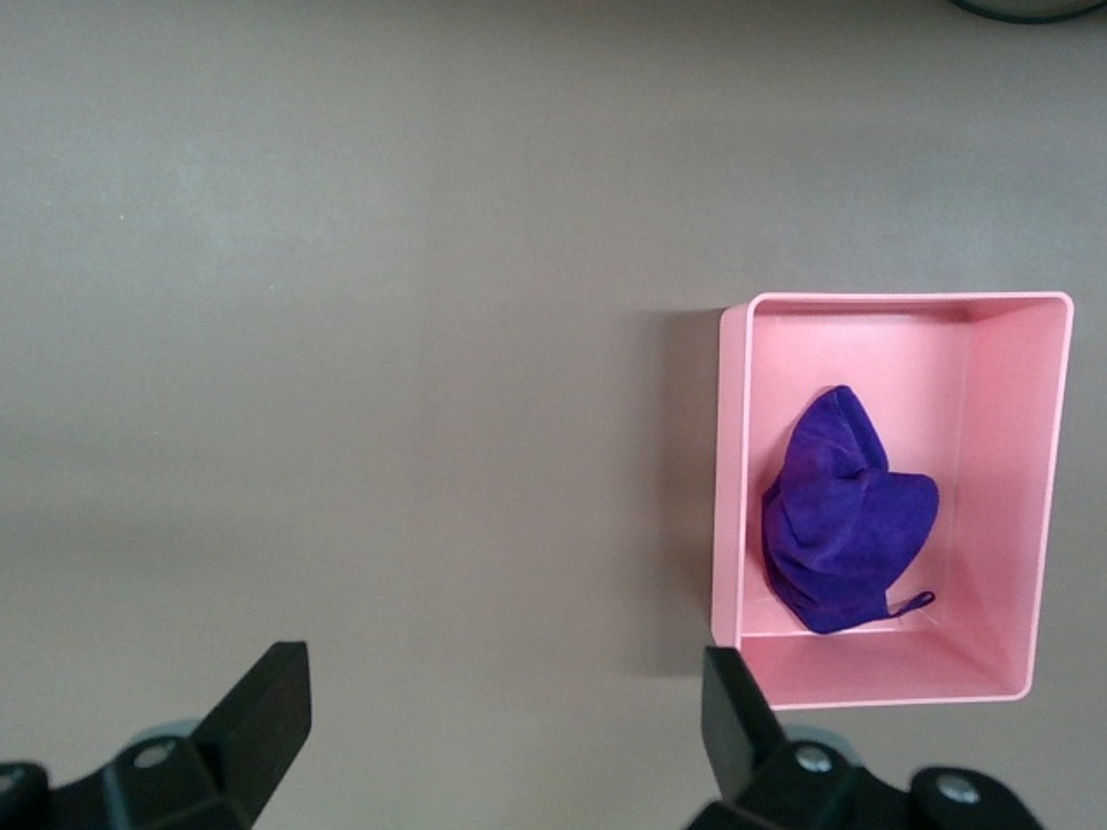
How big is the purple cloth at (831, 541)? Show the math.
Physical span ≈ 17.2 cm
Endpoints: (795, 614), (881, 442)
Span in the image = √((881 - 795)² + (614 - 442)²) = 192 px
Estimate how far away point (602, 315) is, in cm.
56.6
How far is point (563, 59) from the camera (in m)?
0.532
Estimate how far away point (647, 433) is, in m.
0.585
